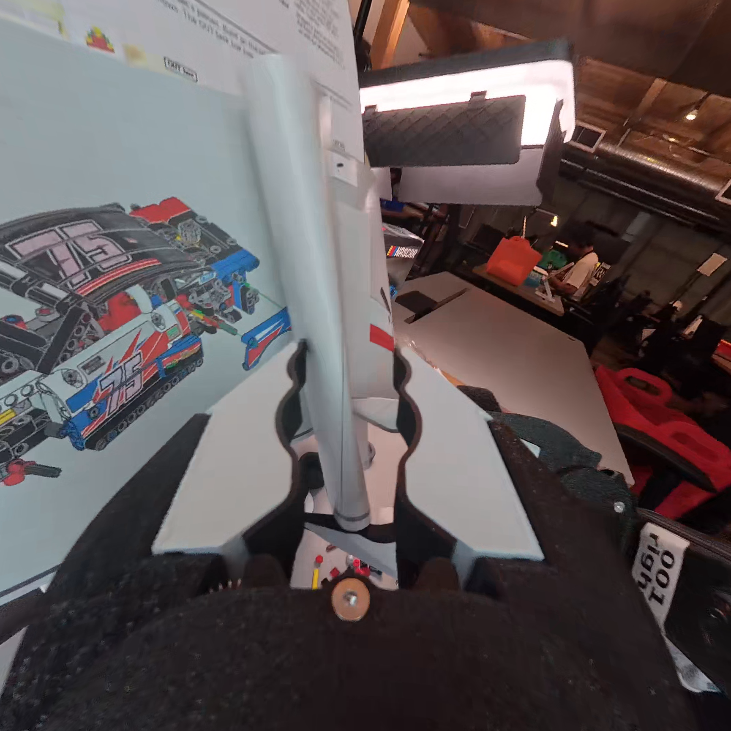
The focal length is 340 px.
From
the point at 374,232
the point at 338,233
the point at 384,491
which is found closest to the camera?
the point at 338,233

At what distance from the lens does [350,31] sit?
281 mm

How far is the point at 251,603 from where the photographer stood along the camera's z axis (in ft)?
0.160

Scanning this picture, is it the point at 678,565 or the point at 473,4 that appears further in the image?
the point at 473,4

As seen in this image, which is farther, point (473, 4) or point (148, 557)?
point (473, 4)

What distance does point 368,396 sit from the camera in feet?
0.705

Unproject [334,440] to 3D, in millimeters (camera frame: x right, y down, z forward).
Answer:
(-14, 35, 154)

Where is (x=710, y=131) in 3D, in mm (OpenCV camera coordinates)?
(4759, -3217, 5068)

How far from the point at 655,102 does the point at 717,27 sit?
10.694ft

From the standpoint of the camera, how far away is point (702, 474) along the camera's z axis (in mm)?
854

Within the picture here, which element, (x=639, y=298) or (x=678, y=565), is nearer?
(x=678, y=565)

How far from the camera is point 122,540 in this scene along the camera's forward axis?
0.197 feet

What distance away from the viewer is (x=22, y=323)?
0.375 feet

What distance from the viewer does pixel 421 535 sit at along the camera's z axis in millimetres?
70

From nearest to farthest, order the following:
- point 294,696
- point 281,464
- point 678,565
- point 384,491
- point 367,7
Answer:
1. point 294,696
2. point 281,464
3. point 678,565
4. point 384,491
5. point 367,7

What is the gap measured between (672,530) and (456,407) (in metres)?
0.139

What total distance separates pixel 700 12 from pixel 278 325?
4230 millimetres

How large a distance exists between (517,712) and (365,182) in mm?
291

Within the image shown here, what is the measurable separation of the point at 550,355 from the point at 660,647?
4.462 feet

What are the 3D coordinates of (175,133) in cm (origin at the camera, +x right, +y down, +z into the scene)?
(-8.1, -9.9, 14.8)

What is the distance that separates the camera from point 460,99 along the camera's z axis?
361 mm

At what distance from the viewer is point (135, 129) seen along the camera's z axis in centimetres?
13.6
